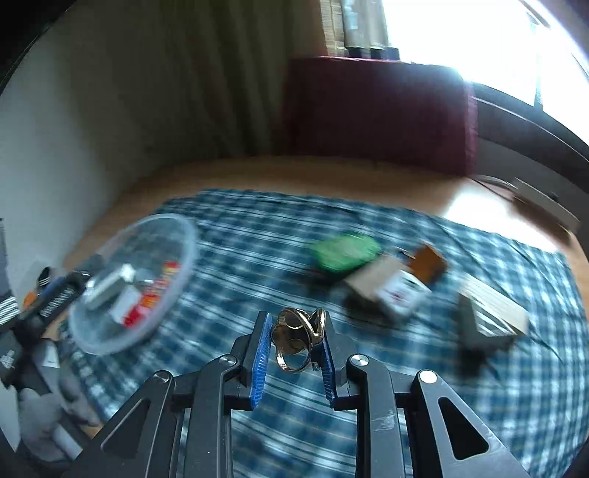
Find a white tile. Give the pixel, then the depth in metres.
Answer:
[402, 296], 0.171 metres

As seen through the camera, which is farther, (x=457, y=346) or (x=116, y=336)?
(x=116, y=336)

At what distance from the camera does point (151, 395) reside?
0.053m

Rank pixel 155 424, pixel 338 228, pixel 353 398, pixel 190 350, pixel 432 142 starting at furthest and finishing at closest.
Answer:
1. pixel 432 142
2. pixel 338 228
3. pixel 190 350
4. pixel 353 398
5. pixel 155 424

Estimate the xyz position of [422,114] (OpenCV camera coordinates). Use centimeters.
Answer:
(25.3, -28.3, 33.2)

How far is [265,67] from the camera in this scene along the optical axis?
1.466 ft

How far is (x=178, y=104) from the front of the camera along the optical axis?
559mm

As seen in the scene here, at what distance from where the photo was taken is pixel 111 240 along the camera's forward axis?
27.8 cm

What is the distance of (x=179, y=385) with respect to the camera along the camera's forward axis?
0.215 ft

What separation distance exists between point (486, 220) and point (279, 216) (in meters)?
0.320

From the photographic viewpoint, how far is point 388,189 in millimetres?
328

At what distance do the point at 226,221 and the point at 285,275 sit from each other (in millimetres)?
141

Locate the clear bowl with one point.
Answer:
(177,235)

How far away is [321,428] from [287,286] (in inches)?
5.26

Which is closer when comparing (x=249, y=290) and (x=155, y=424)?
(x=155, y=424)

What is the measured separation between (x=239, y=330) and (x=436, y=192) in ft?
1.159

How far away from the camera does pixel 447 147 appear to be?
0.343m

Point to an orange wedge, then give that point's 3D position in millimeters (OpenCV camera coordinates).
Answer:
(428, 263), at (128, 6, 191)

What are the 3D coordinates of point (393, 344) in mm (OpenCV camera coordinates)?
(80, 71, 162)

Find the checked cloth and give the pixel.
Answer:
(429,363)

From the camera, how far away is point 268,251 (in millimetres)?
256
